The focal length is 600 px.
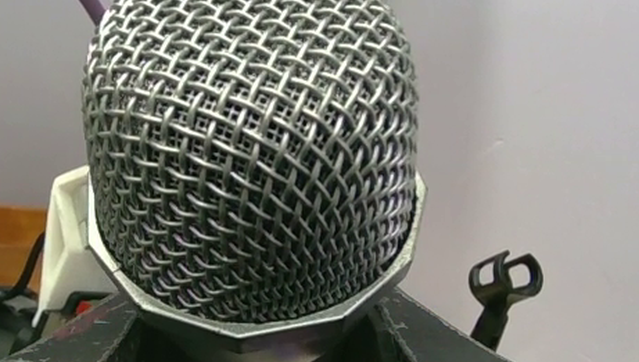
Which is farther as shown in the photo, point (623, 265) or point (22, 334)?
point (623, 265)

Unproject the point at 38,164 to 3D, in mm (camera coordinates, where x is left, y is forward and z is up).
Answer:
(324, 668, 19)

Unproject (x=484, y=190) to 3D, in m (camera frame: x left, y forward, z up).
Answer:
(-0.199, 0.741, -0.012)

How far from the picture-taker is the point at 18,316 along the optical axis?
221mm

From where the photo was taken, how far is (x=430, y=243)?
80.0 centimetres

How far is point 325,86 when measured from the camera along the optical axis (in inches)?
2.90

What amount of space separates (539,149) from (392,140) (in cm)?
65.6

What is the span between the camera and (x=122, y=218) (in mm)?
80

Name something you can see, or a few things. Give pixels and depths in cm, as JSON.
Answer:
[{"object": "silver-grey microphone", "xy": [251, 172], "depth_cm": 7.2}]

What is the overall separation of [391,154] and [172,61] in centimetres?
3.1

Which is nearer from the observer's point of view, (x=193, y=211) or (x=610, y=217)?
(x=193, y=211)

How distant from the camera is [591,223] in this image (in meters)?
0.646

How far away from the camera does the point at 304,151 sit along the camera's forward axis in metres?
0.072

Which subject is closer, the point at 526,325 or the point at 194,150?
the point at 194,150

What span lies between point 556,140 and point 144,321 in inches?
25.70

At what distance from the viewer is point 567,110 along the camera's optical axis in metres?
0.668

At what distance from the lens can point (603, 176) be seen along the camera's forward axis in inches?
25.10

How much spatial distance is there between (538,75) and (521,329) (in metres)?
0.290
